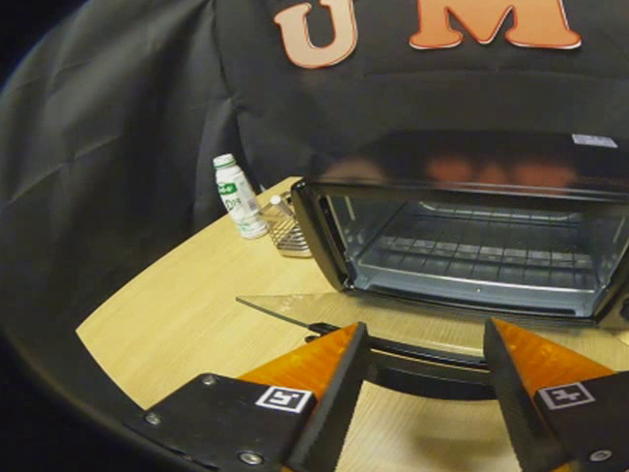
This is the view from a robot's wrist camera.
- Find the distance between point (393, 394) and the camera. [metres] Reply in plain English.
- Roughly 0.276 metres.
- Camera-to-point (475, 420) range? [metres] Reply in plain English.
- Point (475, 420) sits about 0.215 metres away.
- Depth reading at point (251, 385)? [metres] Reply in plain English.
- 0.090 metres, roughly.
- Which of point (417, 236) and point (541, 383) is at the front, depth-wise? Reply in plain English.
- Pretty sure it's point (541, 383).
- How much more distant than point (526, 435) is point (605, 334)? [metres] Reply in plain English.
- Looks like 0.150 metres.
- Taking depth into account, what's the distance between point (417, 236) and point (605, 334)? [metres] Reply in plain English.
- I get 0.274 metres.
